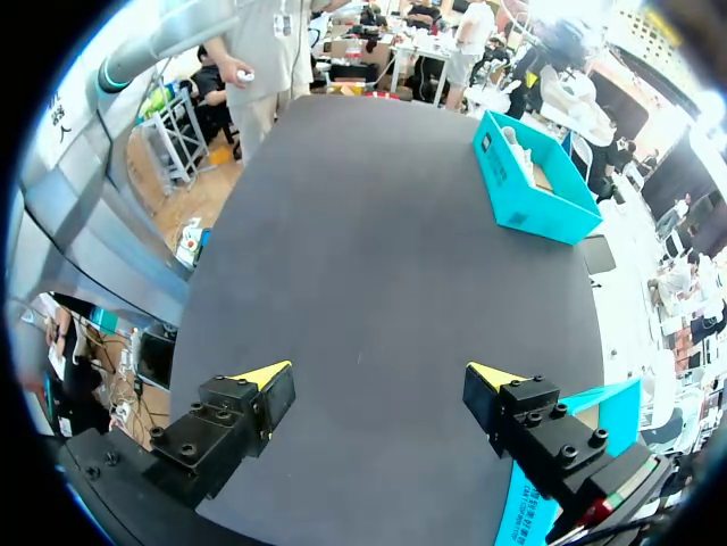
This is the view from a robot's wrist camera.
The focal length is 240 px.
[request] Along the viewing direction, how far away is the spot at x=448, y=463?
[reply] ~29.7 cm
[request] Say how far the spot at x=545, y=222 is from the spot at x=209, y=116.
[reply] ~263.9 cm
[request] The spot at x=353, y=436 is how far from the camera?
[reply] ~30.8 cm
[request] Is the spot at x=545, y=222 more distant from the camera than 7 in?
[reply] Yes
